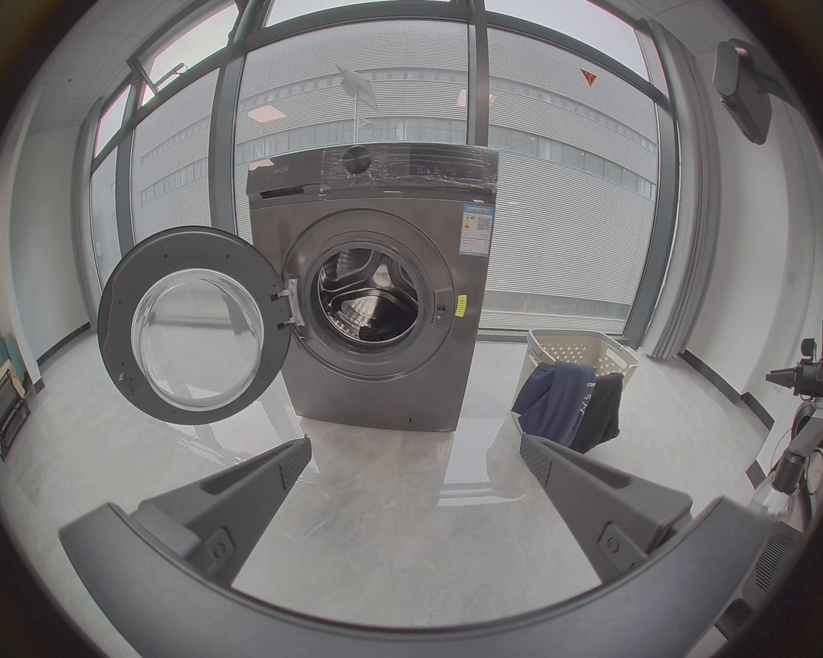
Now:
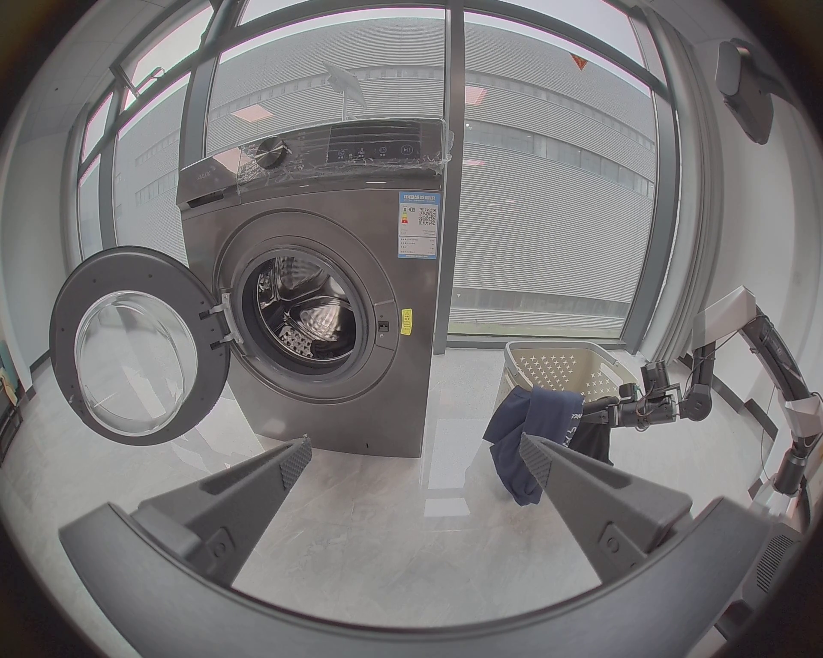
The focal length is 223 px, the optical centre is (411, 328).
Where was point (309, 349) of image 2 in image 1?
[358, 334]
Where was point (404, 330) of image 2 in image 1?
[458, 313]
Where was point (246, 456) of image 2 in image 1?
[289, 437]
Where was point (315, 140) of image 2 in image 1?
[397, 155]
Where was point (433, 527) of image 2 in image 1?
[472, 490]
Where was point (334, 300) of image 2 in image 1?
[376, 291]
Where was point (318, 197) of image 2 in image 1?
[397, 201]
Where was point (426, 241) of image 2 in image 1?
[482, 242]
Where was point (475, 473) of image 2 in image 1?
[502, 445]
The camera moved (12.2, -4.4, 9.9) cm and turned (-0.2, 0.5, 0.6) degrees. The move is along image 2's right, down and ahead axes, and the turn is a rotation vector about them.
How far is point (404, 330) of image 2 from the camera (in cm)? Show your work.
In image 1: (458, 313)
Lens distortion: small
Without the rotation = (458, 313) rotated by (0.2, -0.5, -0.6) degrees = (456, 312)
Shift in x = 456 - 404 = 52 px
Pixels from centre = 456 - 411 = 45 px
Depth = (focal length * move right - pixels from centre * move ahead) / shift = (223 * 12.2 - 45 * 9.9) / 52 = (2720.6 - 445.5) / 52 = 2275.1 / 52 = 43.8 cm
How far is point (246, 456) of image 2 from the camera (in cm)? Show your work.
In image 1: (289, 437)
Lens distortion: too large to triangulate
Estimated depth: about 57.2 cm
